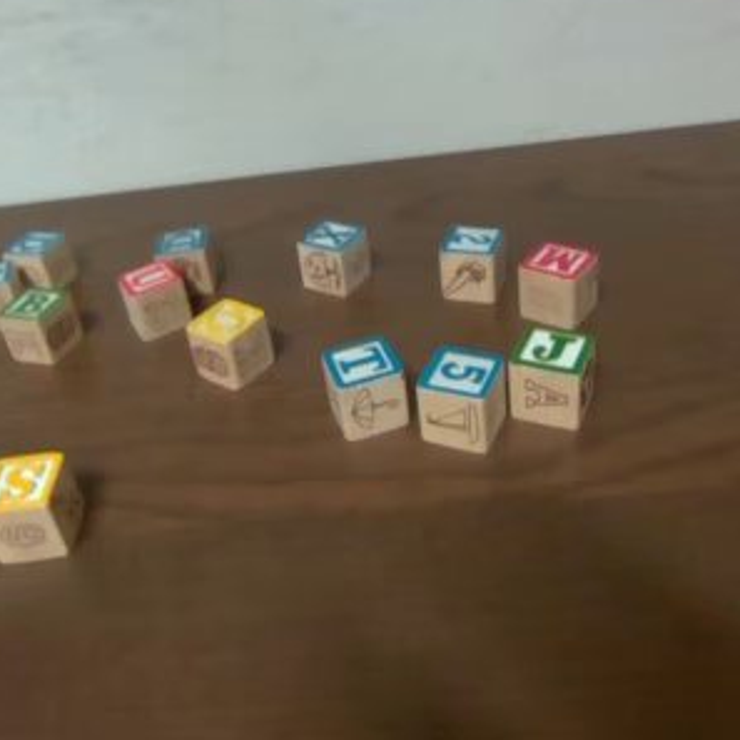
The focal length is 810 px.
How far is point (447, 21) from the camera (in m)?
0.565
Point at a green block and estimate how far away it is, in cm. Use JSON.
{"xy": [551, 350], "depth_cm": 34.3}
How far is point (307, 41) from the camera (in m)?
0.576
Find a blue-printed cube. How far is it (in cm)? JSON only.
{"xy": [462, 379], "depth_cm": 33.6}
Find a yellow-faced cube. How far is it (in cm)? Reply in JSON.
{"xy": [230, 332], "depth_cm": 39.0}
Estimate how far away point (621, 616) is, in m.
0.265
